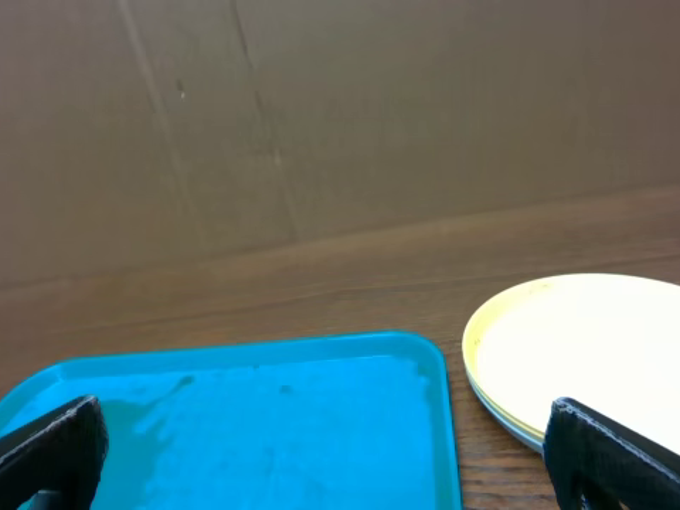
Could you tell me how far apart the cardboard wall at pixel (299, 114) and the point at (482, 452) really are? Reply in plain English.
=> The direct distance between the cardboard wall at pixel (299, 114) and the point at (482, 452) works out to 43.2 centimetres.
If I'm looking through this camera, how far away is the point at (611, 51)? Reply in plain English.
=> The depth of the point at (611, 51) is 50.3 centimetres.
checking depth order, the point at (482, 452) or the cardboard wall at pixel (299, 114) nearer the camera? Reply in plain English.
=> Of the point at (482, 452) and the cardboard wall at pixel (299, 114), nearest the camera position is the point at (482, 452).
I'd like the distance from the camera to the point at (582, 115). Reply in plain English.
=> The point at (582, 115) sits 53.5 centimetres from the camera.
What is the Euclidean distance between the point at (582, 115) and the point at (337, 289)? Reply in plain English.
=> The vector from the point at (582, 115) to the point at (337, 289) has a length of 34.6 centimetres.
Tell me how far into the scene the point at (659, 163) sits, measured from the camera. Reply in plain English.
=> The point at (659, 163) has a depth from the camera of 55.0 centimetres.
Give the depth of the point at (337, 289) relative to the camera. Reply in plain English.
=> The camera depth at the point at (337, 289) is 50.7 centimetres.
